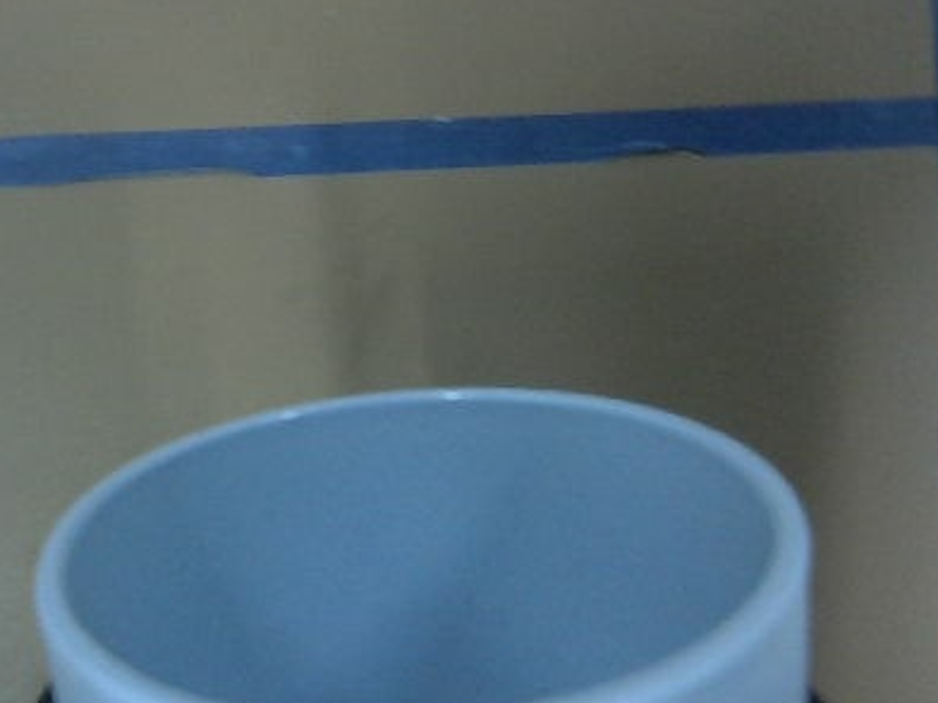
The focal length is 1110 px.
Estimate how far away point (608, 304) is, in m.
0.220
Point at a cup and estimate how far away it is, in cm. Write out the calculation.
Pixel: (436, 608)
Opposite edges: (39, 610), (807, 610)
Size in pixels = 807 - 39 = 768 px
True size ≈ 10.4 cm
Depth = focal length × true size / size in pixels = 1110 × 10.4 / 768 = 15.0 cm
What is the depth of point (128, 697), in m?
0.113
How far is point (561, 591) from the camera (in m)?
0.162
